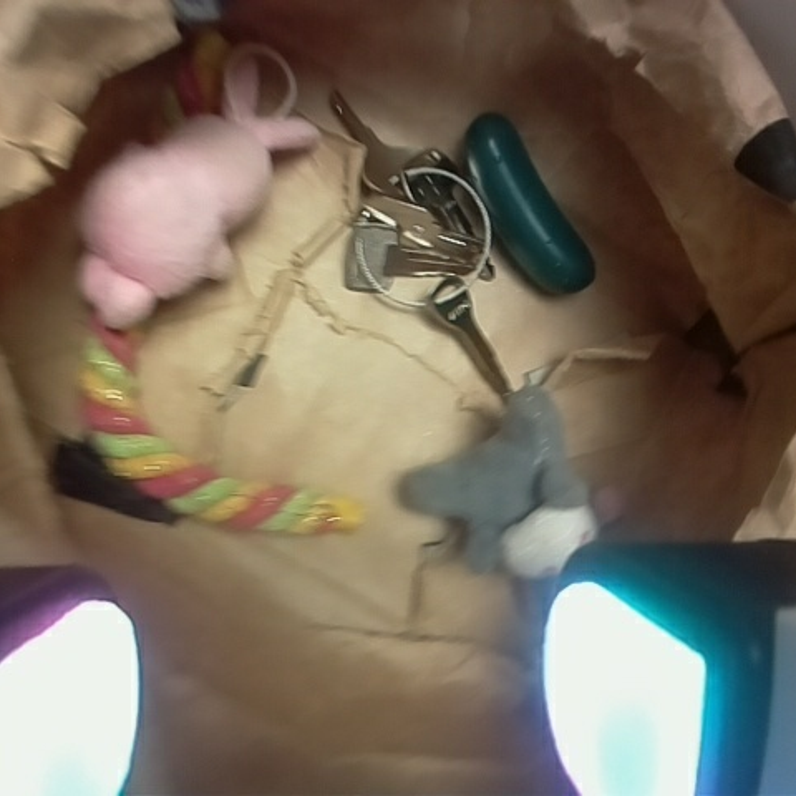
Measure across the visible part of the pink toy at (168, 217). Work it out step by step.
Actual size ≈ 8.9 cm
Opposite edges: (84, 294), (281, 116)
Size in pixels = √((281 - 84)² + (294 - 116)²) = 266 px
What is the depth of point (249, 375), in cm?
21.0
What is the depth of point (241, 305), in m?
0.208
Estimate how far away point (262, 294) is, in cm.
20.9
